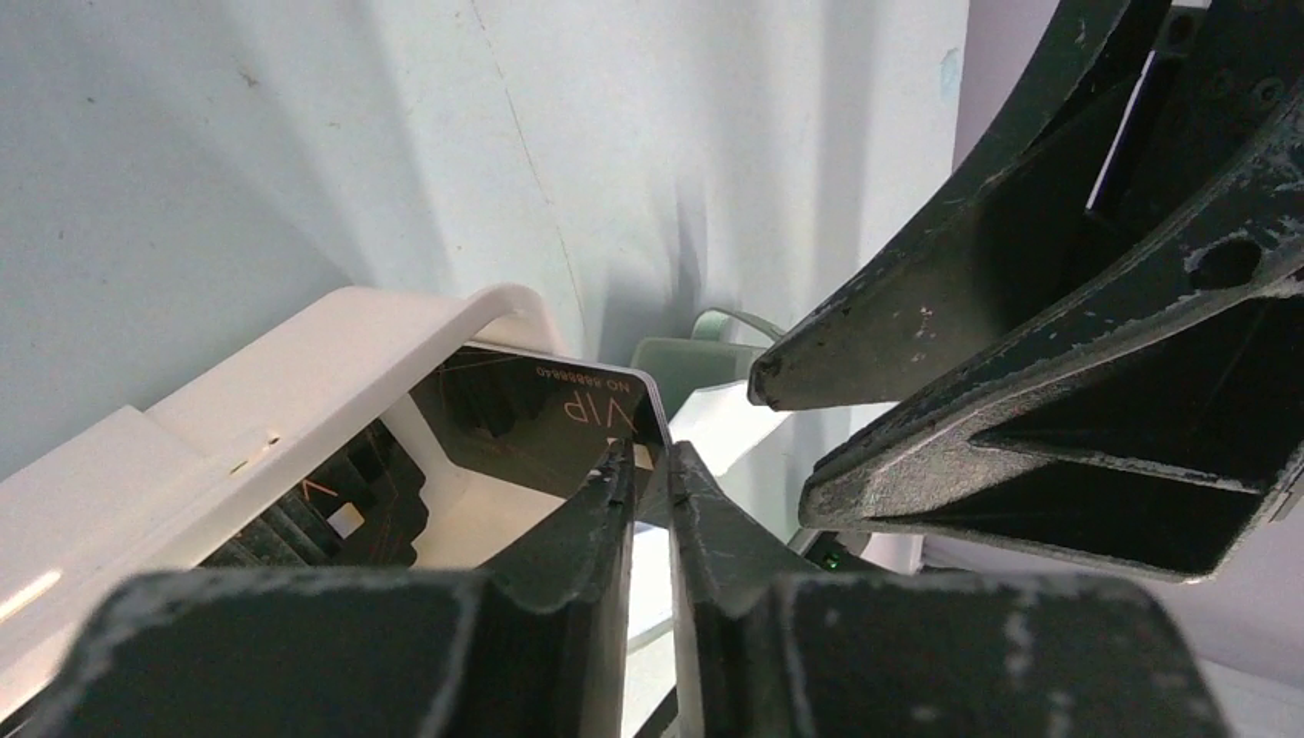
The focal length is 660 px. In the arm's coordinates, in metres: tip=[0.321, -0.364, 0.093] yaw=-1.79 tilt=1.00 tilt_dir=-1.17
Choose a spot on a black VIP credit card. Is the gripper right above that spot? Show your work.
Black VIP credit card: at (528, 411)
Where the gripper would land: (649, 454)
Error right in the image ~ -0.008 m
Error up in the image ~ 0.005 m
Image right, in the arm's axes = (cos(yaw), sin(yaw)) = (cos(-1.79), sin(-1.79)) = (-0.217, -0.976)
Image up, in the arm's axes = (-sin(yaw), cos(yaw)) = (0.976, -0.217)
Move = error right * image right + error up * image up = -0.008 * (-0.217, -0.976) + 0.005 * (0.976, -0.217) = (0.007, 0.007) m
New position = tip + move = (0.321, -0.364) + (0.007, 0.007) = (0.328, -0.357) m
Distance to move = sqrt(0.007**2 + 0.007**2) = 0.010 m
Lined up (within 0.02 m)? 0.010 < 0.02, so yes
